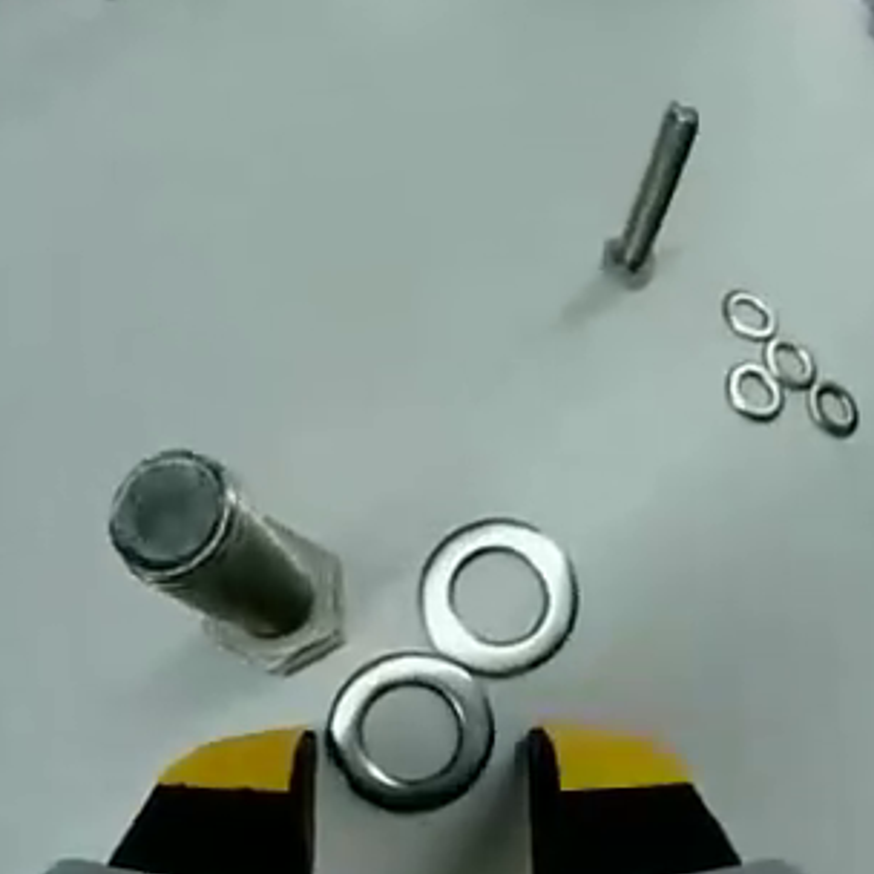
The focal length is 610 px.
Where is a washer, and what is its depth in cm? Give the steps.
Position in the image: (495, 539)
Edges: (421, 598), (576, 598)
Apparent size = 576 − 421 = 155 px
Real size ≈ 3.6 cm
Distance = focal length × real size ÷ apparent size = 610 × 3.6 ÷ 155 = 14.2 cm
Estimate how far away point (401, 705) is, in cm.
12.8
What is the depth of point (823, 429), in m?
0.151
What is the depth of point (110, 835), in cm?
11.4
